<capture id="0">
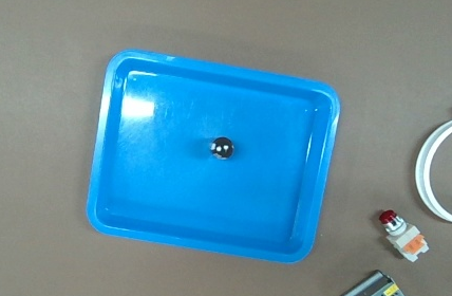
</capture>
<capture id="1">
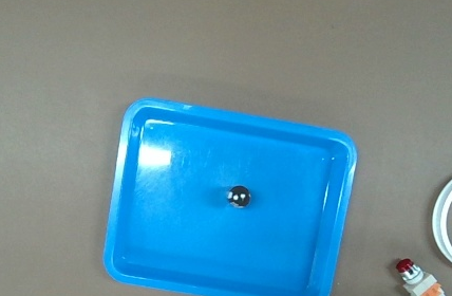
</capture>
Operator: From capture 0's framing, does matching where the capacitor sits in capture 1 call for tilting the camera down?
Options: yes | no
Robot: no
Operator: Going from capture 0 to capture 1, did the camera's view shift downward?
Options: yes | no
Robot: no
